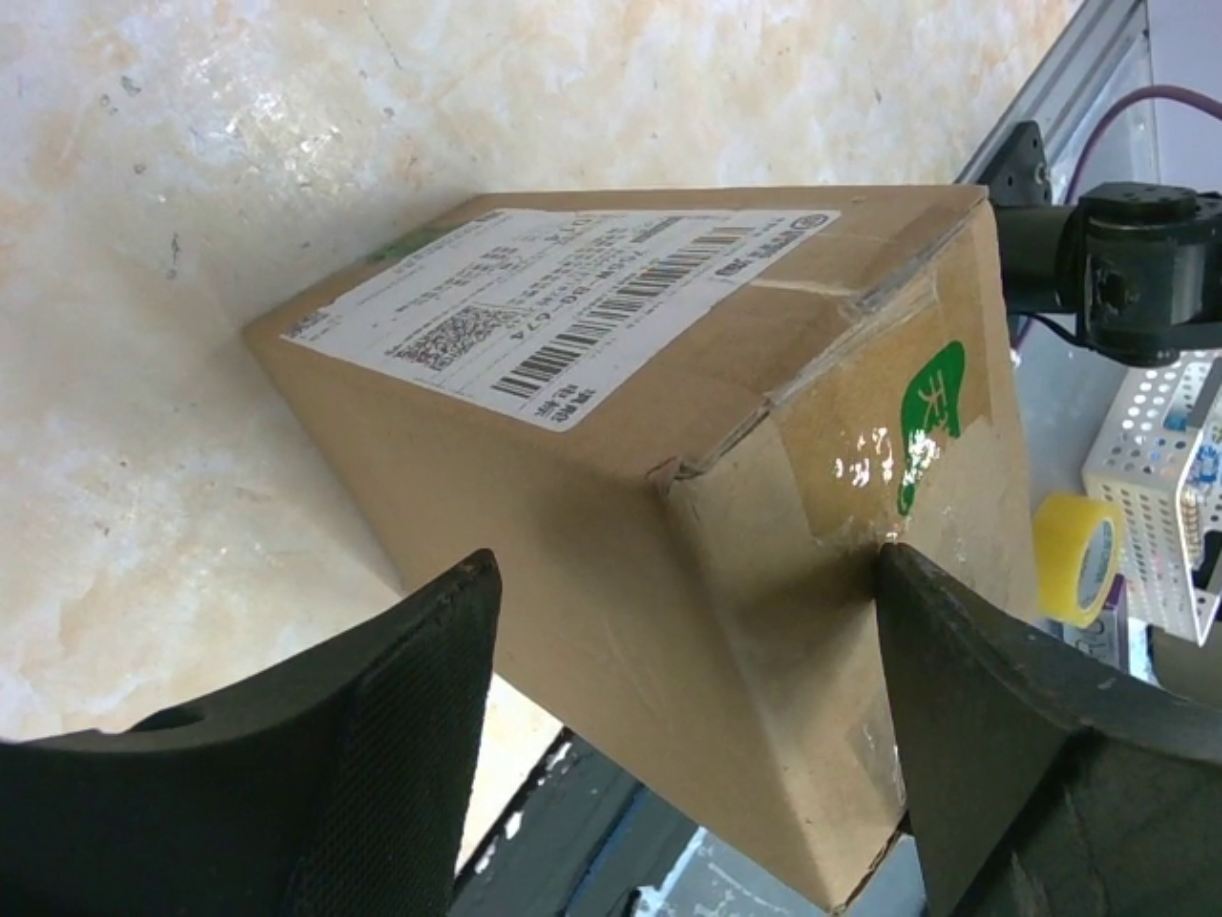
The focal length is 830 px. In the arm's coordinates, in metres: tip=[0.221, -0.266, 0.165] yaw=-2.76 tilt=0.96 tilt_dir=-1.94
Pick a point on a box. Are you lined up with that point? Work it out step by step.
Box: pixel (632, 461)
Spot straight below the gripper: (691, 565)
Offset right in the picture: about -0.024 m
Offset up in the picture: about 0.025 m
Picture right, in the arm's axes = (cos(yaw), sin(yaw)) = (cos(-2.76), sin(-2.76)) = (-0.928, -0.372)
Picture up, in the arm's axes = (-sin(yaw), cos(yaw)) = (0.372, -0.928)
Move = offset right * picture right + offset up * picture up = -0.024 * (-0.928, -0.372) + 0.025 * (0.372, -0.928) = (0.032, -0.014) m
Goal = tip + move = (0.221, -0.266) + (0.032, -0.014) = (0.253, -0.280) m
Length of the move = sqrt(0.032^2 + (-0.014)^2) = 0.035 m
Lined up (within 0.02 m)? 0.035 >= 0.02, so no
